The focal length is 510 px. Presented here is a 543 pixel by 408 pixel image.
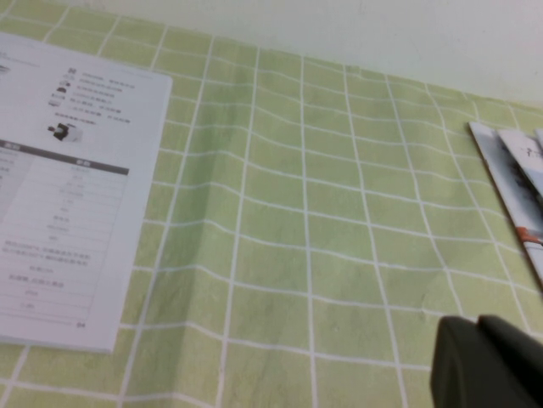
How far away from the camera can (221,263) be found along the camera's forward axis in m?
0.320

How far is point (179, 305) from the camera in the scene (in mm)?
290

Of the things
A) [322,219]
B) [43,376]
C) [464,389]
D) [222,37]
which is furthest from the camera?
[222,37]

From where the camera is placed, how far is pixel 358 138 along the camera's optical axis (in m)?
0.478

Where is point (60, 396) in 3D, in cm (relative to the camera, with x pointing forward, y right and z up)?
(24.0, -9.7, -8.4)

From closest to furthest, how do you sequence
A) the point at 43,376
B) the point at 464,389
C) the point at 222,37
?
the point at 464,389 < the point at 43,376 < the point at 222,37

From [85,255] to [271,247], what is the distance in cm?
11.6

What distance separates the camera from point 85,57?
0.461 meters

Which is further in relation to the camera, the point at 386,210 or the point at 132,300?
the point at 386,210

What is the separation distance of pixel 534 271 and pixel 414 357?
15.2 centimetres

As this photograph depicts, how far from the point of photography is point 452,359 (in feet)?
0.333

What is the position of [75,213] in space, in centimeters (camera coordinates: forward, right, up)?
(32.5, -12.2, 0.1)

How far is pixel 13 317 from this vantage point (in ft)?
0.862

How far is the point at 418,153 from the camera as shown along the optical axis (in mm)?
485

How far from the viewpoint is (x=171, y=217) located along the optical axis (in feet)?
1.126

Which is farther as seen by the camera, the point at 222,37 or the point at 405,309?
the point at 222,37

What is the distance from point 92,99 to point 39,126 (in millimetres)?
57

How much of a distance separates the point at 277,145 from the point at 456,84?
295 mm

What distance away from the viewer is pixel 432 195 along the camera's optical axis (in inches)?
17.22

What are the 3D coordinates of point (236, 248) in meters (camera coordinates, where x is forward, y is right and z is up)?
(0.333, -0.022, -0.022)

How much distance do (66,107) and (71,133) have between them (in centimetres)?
3.5

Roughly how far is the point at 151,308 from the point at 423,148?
0.319 meters

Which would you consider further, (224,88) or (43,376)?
(224,88)
